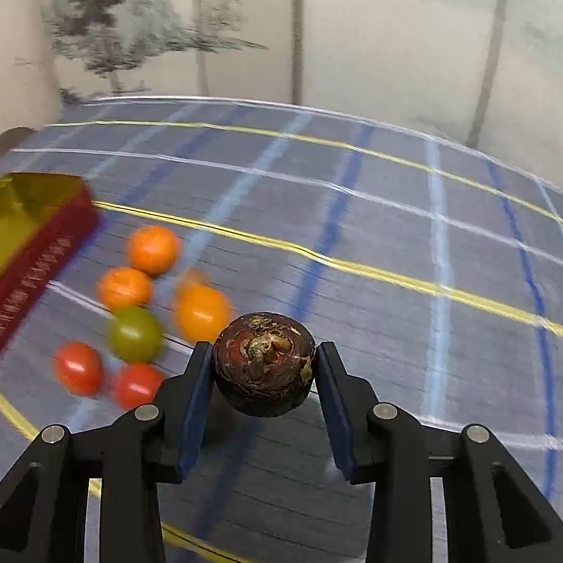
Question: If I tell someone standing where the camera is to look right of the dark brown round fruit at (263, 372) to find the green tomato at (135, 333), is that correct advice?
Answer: no

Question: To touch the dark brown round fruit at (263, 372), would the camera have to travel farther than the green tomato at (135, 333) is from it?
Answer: no

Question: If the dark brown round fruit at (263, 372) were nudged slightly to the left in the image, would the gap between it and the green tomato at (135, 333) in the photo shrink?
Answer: yes

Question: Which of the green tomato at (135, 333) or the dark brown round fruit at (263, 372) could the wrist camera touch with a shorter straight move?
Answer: the dark brown round fruit

